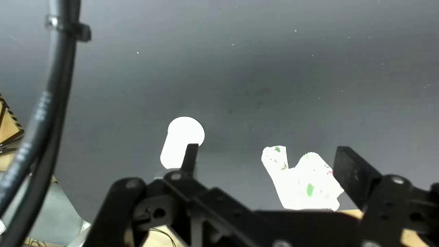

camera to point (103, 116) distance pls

Looks like 24.1 inches.

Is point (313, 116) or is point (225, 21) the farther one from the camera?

Point (313, 116) is farther.

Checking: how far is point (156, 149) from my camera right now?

The camera is 25.4 inches from point (156, 149).

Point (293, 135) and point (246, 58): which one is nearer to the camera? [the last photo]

Point (246, 58) sits closer.

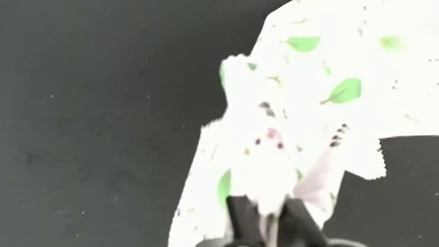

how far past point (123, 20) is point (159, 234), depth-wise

By about 2.0 inches.

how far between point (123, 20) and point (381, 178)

Close to 7.4 inches.

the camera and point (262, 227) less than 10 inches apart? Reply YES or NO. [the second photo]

YES

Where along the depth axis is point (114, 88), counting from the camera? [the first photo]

Estimated at 22.5 inches.

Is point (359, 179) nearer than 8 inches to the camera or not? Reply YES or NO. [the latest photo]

NO

